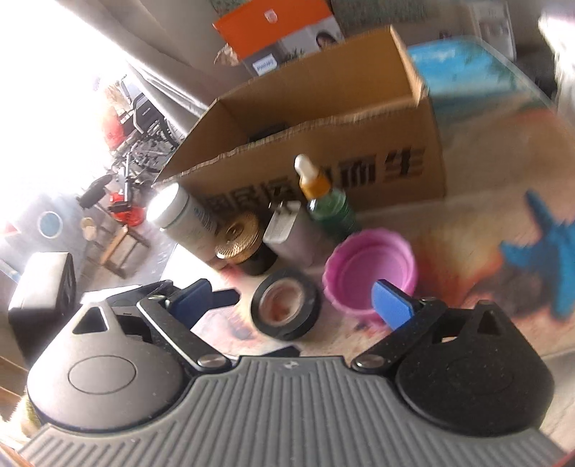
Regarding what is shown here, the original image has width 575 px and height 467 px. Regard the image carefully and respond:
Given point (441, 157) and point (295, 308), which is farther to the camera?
point (295, 308)

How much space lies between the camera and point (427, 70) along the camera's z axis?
15.22 inches

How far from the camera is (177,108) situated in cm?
136.8

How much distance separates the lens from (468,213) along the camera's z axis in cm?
20.8

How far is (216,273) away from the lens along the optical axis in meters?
0.330

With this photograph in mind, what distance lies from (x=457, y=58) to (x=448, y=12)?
4.293ft

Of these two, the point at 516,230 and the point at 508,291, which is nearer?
the point at 508,291

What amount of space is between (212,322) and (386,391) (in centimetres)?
27.1

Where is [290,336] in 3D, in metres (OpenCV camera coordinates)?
(-0.001, 0.102, 0.218)

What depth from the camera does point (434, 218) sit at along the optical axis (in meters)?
0.225

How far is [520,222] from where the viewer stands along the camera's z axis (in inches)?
6.77

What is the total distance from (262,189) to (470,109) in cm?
29.4

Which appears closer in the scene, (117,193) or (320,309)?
(320,309)

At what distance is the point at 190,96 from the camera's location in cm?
126.1

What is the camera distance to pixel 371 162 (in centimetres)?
21.3

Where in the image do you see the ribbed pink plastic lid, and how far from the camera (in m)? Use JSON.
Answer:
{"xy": [370, 267], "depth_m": 0.217}

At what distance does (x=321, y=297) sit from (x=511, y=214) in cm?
19.2

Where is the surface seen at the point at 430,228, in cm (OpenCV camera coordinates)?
(12.5, 0.9, 22.1)
